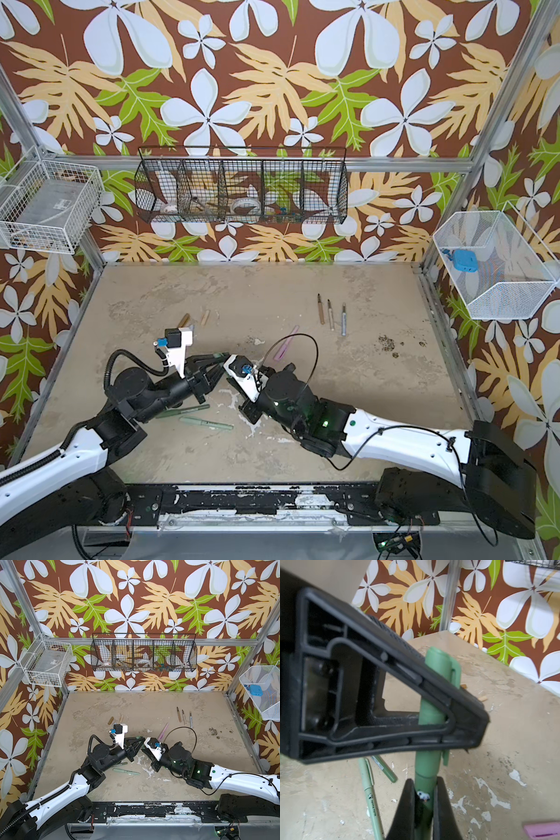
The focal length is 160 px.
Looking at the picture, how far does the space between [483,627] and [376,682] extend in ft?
2.230

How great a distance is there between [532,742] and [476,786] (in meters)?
0.180

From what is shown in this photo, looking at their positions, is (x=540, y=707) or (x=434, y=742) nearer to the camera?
(x=434, y=742)

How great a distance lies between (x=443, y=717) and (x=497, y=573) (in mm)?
672

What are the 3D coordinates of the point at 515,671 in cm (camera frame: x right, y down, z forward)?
(33.6, -9.5, 55.7)

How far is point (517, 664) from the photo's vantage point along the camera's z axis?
588 mm

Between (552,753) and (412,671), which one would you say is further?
(552,753)

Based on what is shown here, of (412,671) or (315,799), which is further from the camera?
(315,799)

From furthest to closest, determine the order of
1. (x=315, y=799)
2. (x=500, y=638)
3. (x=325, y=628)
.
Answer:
(x=500, y=638) → (x=315, y=799) → (x=325, y=628)

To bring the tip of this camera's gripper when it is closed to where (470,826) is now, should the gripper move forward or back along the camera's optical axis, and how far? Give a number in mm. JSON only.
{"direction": "forward", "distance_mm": 155}

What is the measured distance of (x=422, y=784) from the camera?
8.0 centimetres

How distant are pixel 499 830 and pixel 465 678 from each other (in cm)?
36.5

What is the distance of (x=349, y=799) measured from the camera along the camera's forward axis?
0.264 meters

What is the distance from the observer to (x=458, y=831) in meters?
0.063

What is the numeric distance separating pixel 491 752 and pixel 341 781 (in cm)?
29.8

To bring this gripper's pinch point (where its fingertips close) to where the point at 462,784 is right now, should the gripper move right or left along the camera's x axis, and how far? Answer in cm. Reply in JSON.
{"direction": "right", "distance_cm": 8.0}

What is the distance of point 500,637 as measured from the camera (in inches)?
23.75

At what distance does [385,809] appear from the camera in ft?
0.843

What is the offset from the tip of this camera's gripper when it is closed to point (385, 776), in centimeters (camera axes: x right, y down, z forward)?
(-6.2, 8.2, 19.7)

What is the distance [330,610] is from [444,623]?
0.804 meters

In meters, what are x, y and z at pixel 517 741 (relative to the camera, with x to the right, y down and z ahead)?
(0.221, 0.088, 0.361)

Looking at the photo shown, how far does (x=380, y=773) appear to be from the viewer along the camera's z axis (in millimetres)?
294

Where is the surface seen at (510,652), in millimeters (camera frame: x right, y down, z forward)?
(340, -167, 593)

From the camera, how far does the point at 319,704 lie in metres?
0.065

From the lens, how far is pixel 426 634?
2.532 feet

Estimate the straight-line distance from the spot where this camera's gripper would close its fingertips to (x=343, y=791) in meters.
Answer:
0.239

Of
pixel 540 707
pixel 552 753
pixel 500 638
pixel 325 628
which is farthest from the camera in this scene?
pixel 500 638
